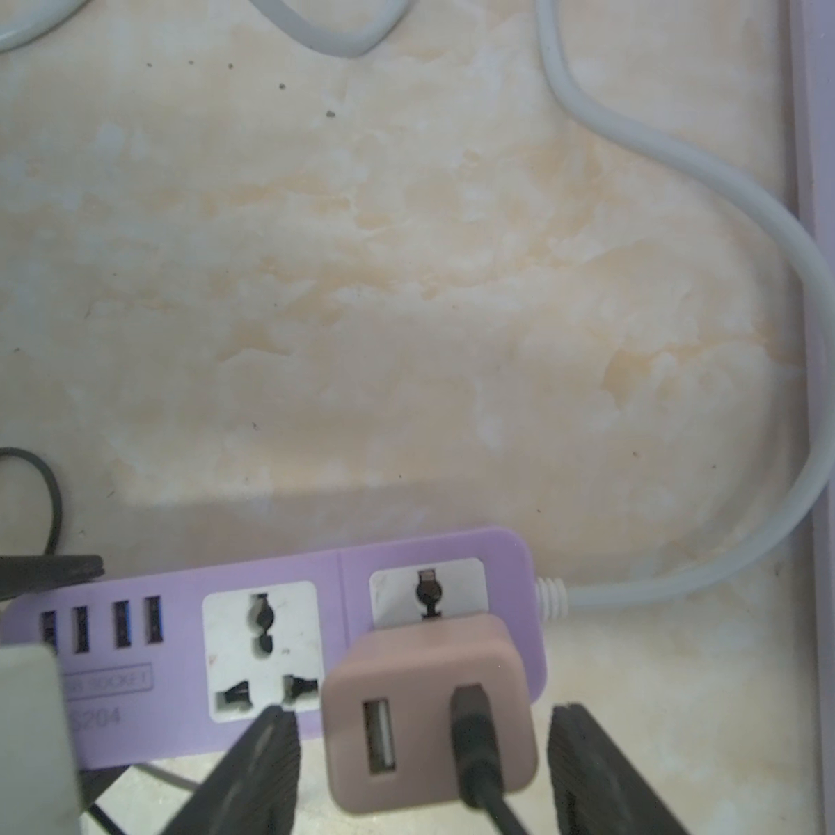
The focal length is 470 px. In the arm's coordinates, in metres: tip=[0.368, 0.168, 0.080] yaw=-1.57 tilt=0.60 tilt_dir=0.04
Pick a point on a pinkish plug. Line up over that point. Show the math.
Pinkish plug: pixel (424, 661)
Spot straight below the gripper: (426, 696)
Offset right in the image ≈ 0.000 m
Offset up in the image ≈ 0.006 m
Image right, in the arm's axes = (cos(yaw), sin(yaw)) = (cos(-1.57), sin(-1.57)) = (0.001, -1.000)
Image up, in the arm's axes = (-sin(yaw), cos(yaw)) = (1.000, 0.001)
Move = offset right * image right + offset up * image up = 0.000 * (0.001, -1.000) + 0.006 * (1.000, 0.001) = (0.006, 0.000) m
Target = tip + move = (0.368, 0.168) + (0.006, 0.000) = (0.374, 0.168) m
Length of the move = sqrt(0.006^2 + 0.000^2) = 0.006 m
Already lined up (within 0.02 m)? 0.006 < 0.02, so yes
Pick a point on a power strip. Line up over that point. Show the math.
Power strip: pixel (336, 600)
Spot straight below the gripper: (426, 696)
Offset right in the image ≈ -0.025 m
Offset up in the image ≈ 0.011 m
Image right, in the arm's axes = (cos(yaw), sin(yaw)) = (cos(-1.57), sin(-1.57)) = (0.001, -1.000)
Image up, in the arm's axes = (-sin(yaw), cos(yaw)) = (1.000, 0.001)
Move = offset right * image right + offset up * image up = -0.025 * (0.001, -1.000) + 0.011 * (1.000, 0.001) = (0.011, 0.025) m
Target = tip + move = (0.368, 0.168) + (0.011, 0.025) = (0.379, 0.193) m
Length of the move = sqrt(0.011^2 + 0.025^2) = 0.027 m
Already lined up (within 0.02 m)? 0.027 >= 0.02, so no
